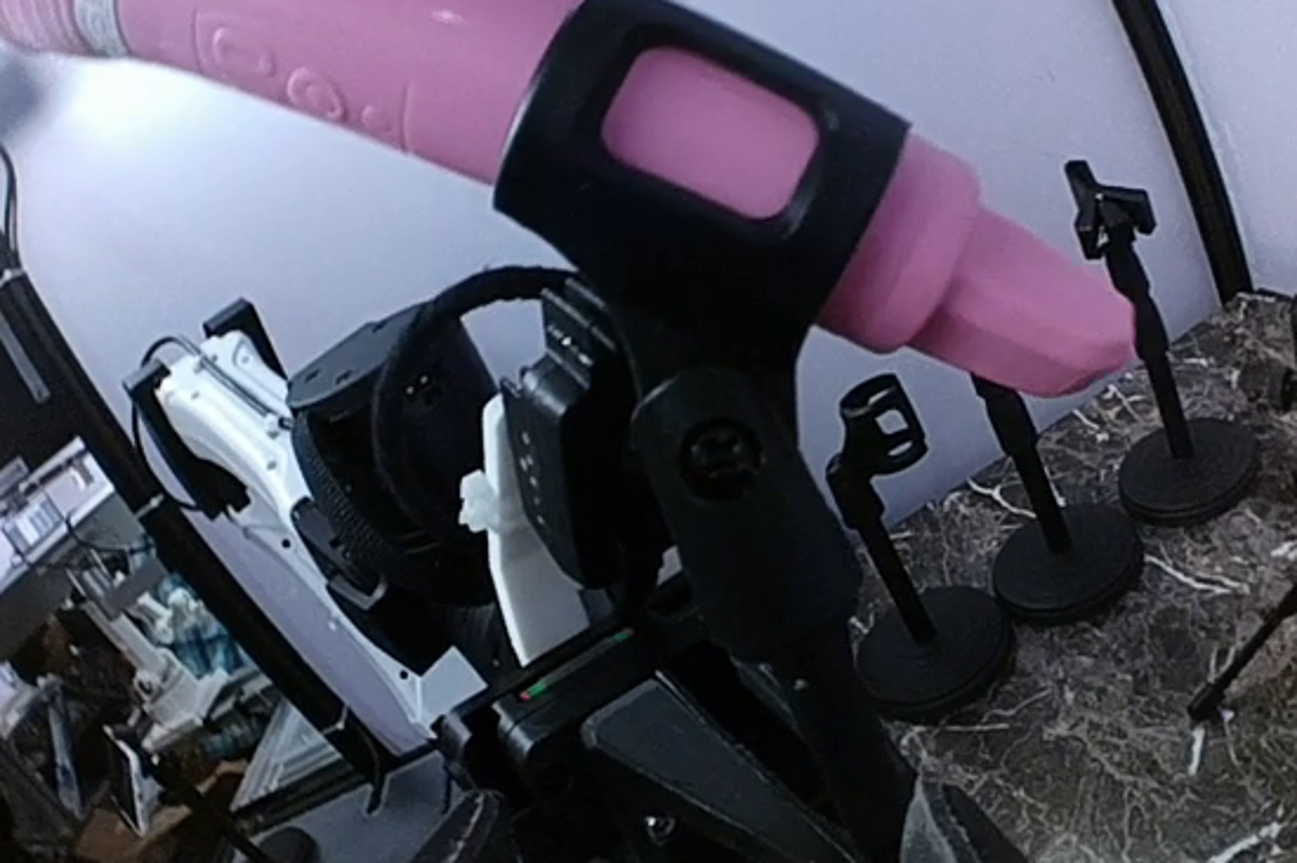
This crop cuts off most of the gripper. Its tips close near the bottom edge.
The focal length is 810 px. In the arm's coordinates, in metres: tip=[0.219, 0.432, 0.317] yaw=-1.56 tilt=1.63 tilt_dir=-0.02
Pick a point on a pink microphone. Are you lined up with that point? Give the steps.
Pink microphone: pixel (387, 29)
Where the gripper would land, going straight down: below the picture
Offset right in the picture ≈ 0.008 m
Offset up in the picture ≈ 0.035 m
Picture right, in the arm's axes = (cos(yaw), sin(yaw)) = (cos(-1.56), sin(-1.56)) = (0.011, -1.000)
Picture up, in the arm's axes = (-sin(yaw), cos(yaw)) = (1.000, 0.011)
Move = offset right × picture right + offset up × picture up = 0.008 × (0.011, -1.000) + 0.035 × (1.000, 0.011) = (0.035, -0.008) m
New position = tip + move = (0.219, 0.432) + (0.035, -0.008) = (0.254, 0.424) m
Distance to move = √(0.035² + (-0.008)²) = 0.036 m
Lined up (within 0.02 m)? 0.036 ≥ 0.02, so no
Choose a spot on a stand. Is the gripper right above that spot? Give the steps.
Stand: pixel (932, 654)
Where the gripper would land, going straight down: below the picture
Offset right in the picture ≈ 0.012 m
Offset up in the picture ≈ 0.342 m
Picture right, in the arm's axes = (cos(yaw), sin(yaw)) = (cos(-1.56), sin(-1.56)) = (0.011, -1.000)
Picture up, in the arm's axes = (-sin(yaw), cos(yaw)) = (1.000, 0.011)
Move = offset right × picture right + offset up × picture up = 0.012 × (0.011, -1.000) + 0.342 × (1.000, 0.011) = (0.342, -0.008) m
New position = tip + move = (0.219, 0.432) + (0.342, -0.008) = (0.561, 0.424) m
Distance to move = √(0.342² + (-0.008)²) = 0.342 m
Lined up (within 0.02 m)? 0.342 ≥ 0.02, so no
